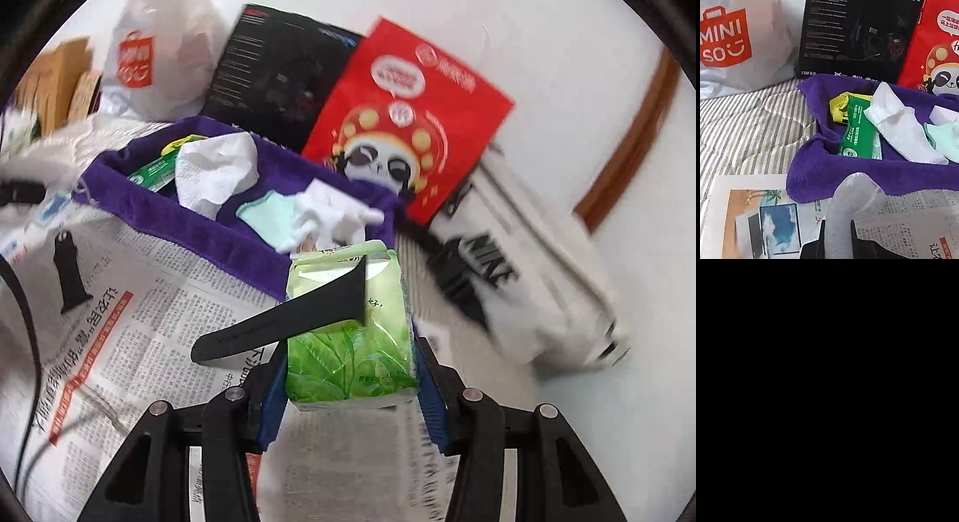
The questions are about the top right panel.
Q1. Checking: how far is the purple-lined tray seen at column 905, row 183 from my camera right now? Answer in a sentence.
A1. The purple-lined tray seen at column 905, row 183 appears at a camera distance of 195 millimetres.

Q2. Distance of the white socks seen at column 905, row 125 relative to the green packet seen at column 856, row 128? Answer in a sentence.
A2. The green packet seen at column 856, row 128 and the white socks seen at column 905, row 125 are 72 millimetres apart.

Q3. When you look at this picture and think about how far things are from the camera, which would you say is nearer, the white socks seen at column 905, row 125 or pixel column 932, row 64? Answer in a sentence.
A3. Between the white socks seen at column 905, row 125 and pixel column 932, row 64, the one closer to the camera is the white socks seen at column 905, row 125.

